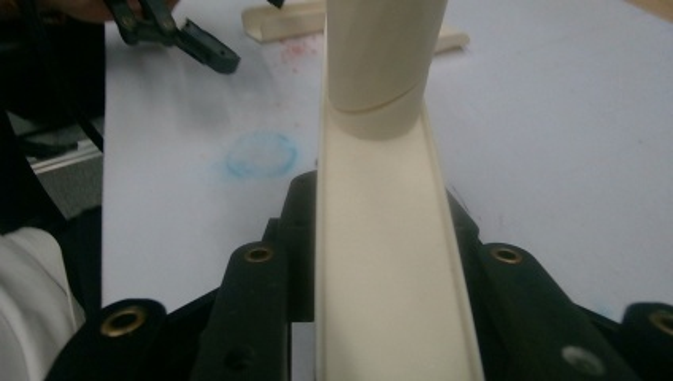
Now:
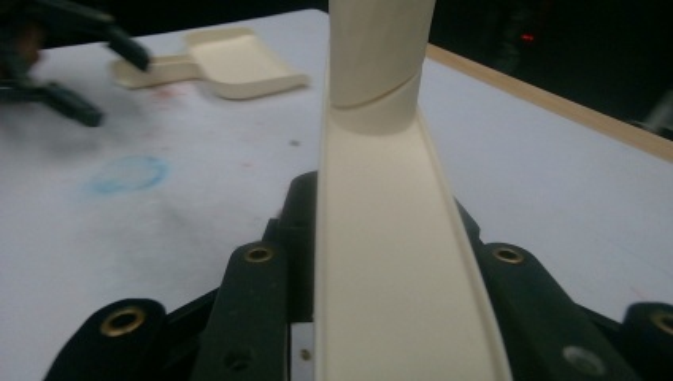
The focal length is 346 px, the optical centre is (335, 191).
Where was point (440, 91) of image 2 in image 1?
[654, 62]
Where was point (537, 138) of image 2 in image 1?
out of view
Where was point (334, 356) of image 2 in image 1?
moved
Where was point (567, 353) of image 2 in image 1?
on the gripper
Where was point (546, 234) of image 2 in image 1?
out of view
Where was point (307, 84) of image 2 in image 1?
[460, 44]
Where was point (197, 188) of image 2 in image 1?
hidden
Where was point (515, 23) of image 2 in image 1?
out of view
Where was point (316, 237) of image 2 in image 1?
on the gripper
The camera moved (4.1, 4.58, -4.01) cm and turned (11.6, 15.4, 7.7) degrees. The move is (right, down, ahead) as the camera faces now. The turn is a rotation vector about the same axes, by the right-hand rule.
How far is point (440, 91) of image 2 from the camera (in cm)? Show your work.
Same point in image 1: (654, 62)
Lens distortion: small
Corrected for the turn = (654, 62) rotated by (-11.6, -15.4, -7.7) degrees = (491, 125)
Parallax in x = 491 − 440 = 51 px
Pixels from centre = 491 − 335 = 156 px
Depth = (focal length × move right − pixels from centre × move ahead) / parallax = (346 × 4.1 − 156 × (-4.01)) / 51 = (1418.6 − (-625.56)) / 51 = 2044.16 / 51 = 40.1 cm
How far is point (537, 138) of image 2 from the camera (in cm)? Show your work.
Same point in image 1: out of view, so can't triangulate
Estimated depth ≈ 32.8 cm
